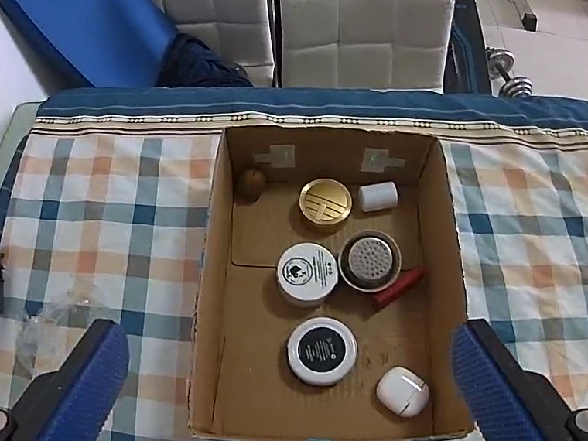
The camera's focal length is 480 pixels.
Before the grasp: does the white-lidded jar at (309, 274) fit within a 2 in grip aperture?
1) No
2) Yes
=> 1
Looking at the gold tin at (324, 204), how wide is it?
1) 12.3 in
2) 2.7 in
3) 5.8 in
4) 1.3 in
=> 2
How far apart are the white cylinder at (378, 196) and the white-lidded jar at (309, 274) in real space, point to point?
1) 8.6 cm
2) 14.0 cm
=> 2
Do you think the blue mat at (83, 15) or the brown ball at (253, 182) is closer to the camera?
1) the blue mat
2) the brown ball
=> 2
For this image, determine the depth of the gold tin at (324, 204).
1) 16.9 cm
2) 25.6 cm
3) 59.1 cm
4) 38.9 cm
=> 3
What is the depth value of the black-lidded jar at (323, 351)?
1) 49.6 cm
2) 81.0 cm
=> 1
